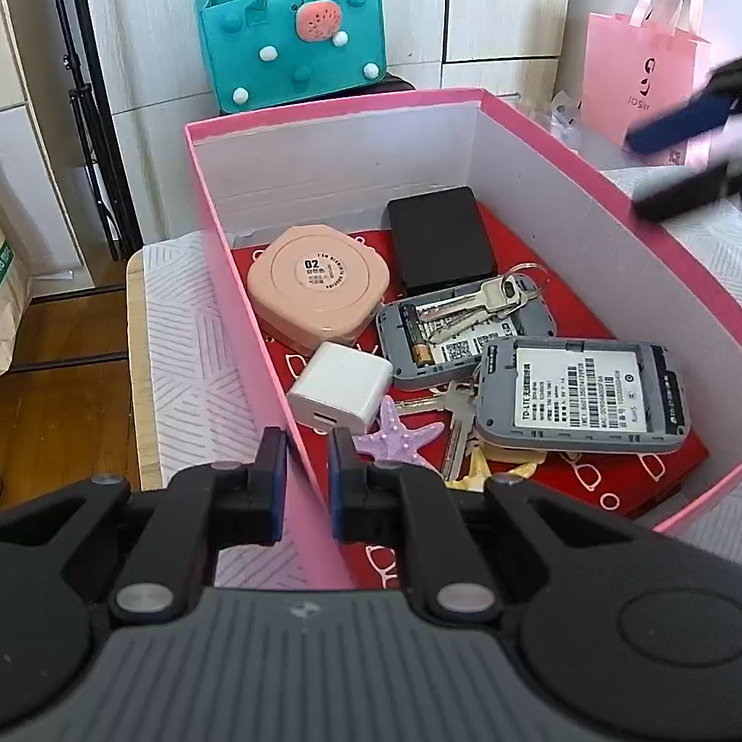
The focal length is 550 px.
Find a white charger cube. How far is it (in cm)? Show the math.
Pixel: (339, 387)
Endpoints: (319, 434), (355, 349)
Apparent span = √((355 − 319)² + (434 − 349)²) = 92 px
Real span ≈ 4.8 cm
Depth = focal length × real span ÷ apparent span = 550 × 4.8 ÷ 92 = 28.7 cm
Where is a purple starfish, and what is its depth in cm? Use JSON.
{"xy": [399, 439], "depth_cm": 25.8}
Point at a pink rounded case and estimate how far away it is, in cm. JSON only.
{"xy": [319, 287], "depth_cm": 30.8}
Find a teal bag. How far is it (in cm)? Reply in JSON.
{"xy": [290, 36], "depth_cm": 78.2}
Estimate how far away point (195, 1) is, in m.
0.86
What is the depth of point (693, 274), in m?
0.21
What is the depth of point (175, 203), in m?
1.15
